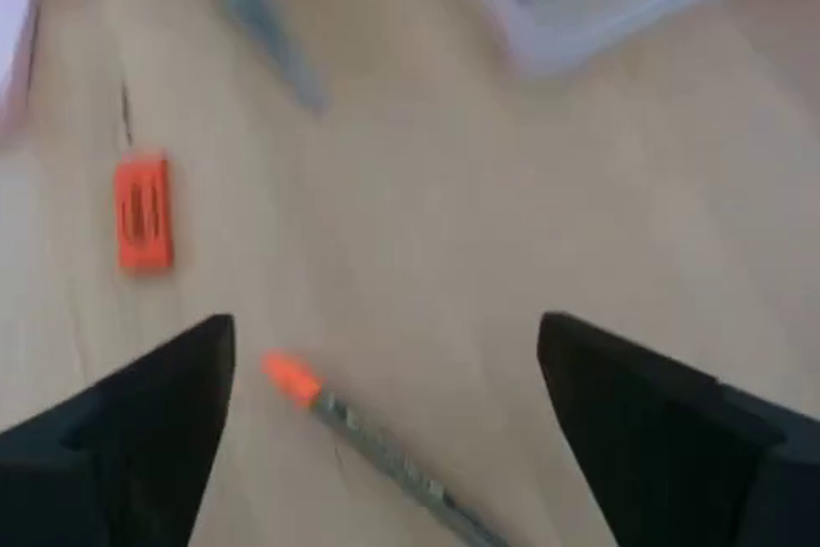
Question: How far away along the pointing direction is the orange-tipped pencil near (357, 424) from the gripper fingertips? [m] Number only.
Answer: 0.064

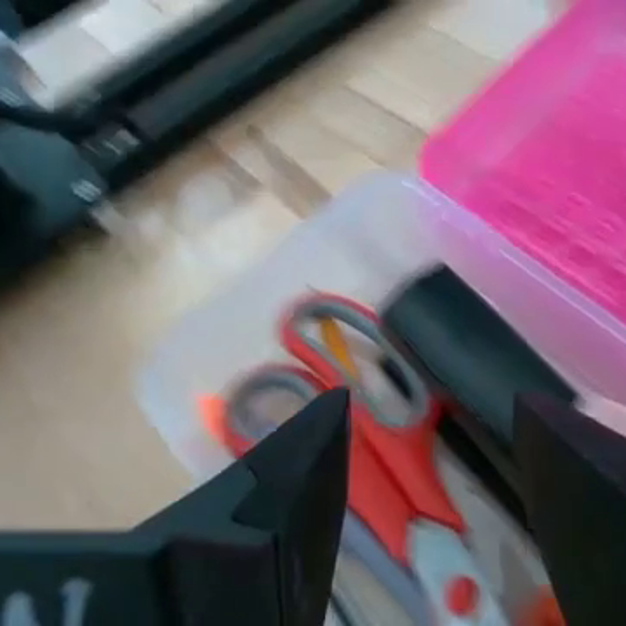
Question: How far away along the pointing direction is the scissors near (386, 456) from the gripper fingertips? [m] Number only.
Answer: 0.051

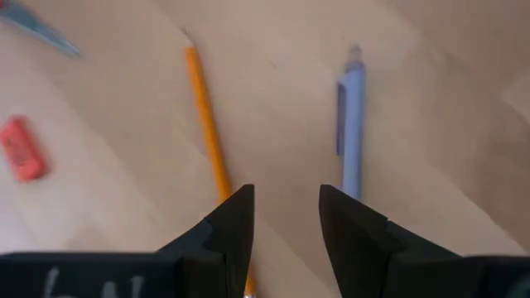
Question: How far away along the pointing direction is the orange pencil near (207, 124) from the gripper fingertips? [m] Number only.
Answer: 0.072

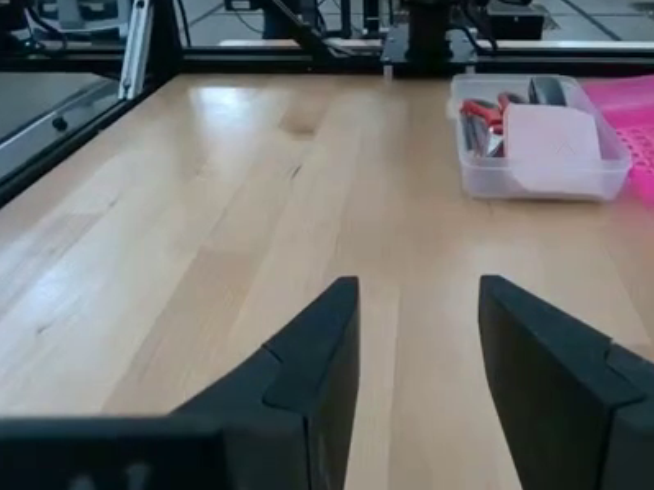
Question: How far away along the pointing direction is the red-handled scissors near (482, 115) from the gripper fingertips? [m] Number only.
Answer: 0.425

